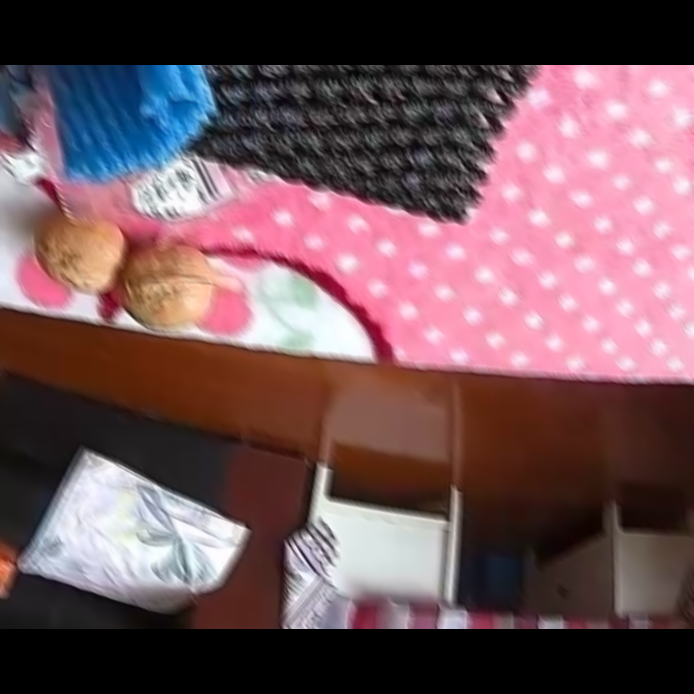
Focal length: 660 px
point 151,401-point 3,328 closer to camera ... point 3,328
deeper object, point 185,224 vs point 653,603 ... point 653,603
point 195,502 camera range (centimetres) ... 139
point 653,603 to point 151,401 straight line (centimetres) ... 151
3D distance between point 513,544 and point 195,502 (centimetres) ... 116
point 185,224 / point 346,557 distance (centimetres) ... 138
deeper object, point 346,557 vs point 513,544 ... point 513,544
